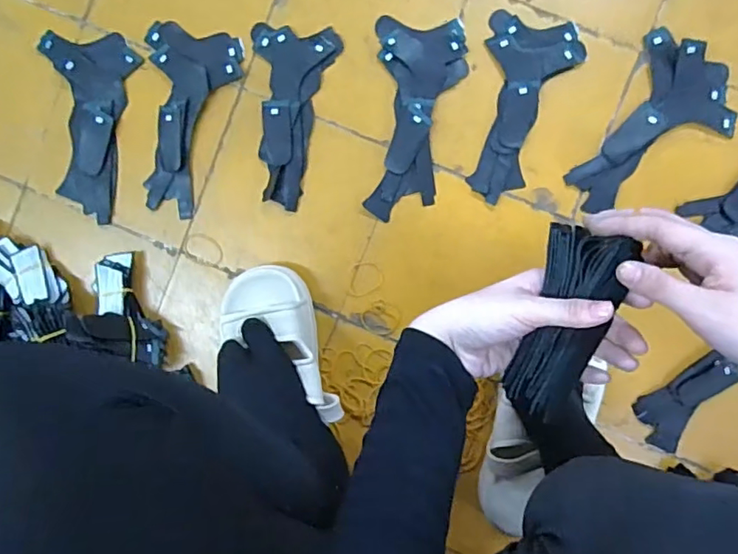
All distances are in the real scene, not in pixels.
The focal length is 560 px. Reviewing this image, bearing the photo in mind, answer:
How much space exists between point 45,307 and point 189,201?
0.189 meters

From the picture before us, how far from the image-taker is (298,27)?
0.631 m

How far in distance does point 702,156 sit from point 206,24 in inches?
22.18

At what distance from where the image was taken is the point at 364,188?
631 mm

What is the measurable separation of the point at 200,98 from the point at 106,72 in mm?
110

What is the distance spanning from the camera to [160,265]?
656 mm

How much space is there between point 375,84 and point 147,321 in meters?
0.369

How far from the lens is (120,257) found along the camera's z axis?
0.639 metres

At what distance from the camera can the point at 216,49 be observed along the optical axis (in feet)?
2.086

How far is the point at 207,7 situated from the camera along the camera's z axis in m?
0.631

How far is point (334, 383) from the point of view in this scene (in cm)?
63.8

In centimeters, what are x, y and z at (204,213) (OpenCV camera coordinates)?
(-18.8, -7.3, 65.1)

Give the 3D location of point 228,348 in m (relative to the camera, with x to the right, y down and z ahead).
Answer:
(-0.149, 0.076, 0.598)

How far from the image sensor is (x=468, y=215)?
63.1 cm

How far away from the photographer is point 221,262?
2.129ft

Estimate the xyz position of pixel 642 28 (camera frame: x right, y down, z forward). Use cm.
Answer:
(29.6, -26.9, 60.9)

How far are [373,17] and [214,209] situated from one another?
278 millimetres

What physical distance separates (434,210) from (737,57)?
1.182ft
